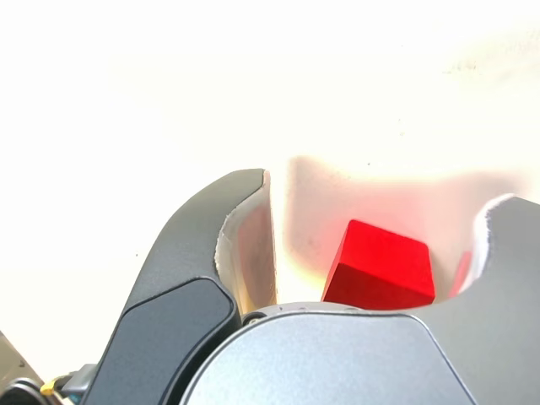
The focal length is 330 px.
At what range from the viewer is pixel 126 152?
201mm

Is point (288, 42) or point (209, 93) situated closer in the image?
point (288, 42)

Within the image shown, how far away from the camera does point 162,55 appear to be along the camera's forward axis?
0.545 feet

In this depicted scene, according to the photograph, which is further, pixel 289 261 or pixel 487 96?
pixel 289 261

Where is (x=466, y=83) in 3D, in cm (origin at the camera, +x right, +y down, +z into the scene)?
(7.9, -4.7, 12.9)

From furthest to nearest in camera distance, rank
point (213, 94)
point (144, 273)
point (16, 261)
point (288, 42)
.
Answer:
1. point (16, 261)
2. point (213, 94)
3. point (288, 42)
4. point (144, 273)

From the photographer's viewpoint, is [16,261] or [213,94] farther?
[16,261]

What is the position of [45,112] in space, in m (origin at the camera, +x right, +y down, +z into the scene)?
(-0.143, -0.058, 0.210)

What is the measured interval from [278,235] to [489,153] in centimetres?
11.0

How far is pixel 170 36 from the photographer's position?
161mm

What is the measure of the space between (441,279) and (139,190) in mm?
183

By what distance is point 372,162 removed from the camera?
0.15 m

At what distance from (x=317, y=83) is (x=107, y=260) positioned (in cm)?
20.4

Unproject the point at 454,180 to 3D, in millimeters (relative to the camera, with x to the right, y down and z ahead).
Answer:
(83, -10, 146)

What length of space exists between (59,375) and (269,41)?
1.355 feet

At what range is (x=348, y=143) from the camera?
15.4cm

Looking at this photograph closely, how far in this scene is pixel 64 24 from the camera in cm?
17.7

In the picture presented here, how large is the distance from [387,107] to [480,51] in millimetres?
38

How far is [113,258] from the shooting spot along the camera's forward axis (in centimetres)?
24.9

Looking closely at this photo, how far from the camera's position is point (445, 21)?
122 millimetres

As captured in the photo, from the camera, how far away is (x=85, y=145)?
8.27 inches

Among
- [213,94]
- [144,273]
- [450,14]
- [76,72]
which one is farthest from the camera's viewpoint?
[76,72]

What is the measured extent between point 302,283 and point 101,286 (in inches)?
6.83
